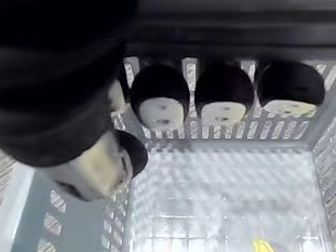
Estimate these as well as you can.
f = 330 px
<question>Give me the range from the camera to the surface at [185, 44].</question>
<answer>Approximately 8.5 cm.</answer>
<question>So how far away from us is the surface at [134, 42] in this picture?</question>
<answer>It's roughly 8.5 cm from the lens.</answer>
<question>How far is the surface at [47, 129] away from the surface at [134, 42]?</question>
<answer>Estimated: 3.5 cm.</answer>
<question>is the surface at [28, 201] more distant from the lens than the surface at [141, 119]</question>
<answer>Yes</answer>
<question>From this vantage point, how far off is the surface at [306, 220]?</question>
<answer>Looks like 34.0 cm.</answer>
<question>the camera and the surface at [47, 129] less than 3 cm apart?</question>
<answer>No</answer>
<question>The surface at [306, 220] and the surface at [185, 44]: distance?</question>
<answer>That's roughly 31.3 cm.</answer>
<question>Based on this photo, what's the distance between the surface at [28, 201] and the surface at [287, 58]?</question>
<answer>The distance is about 14.9 cm.</answer>
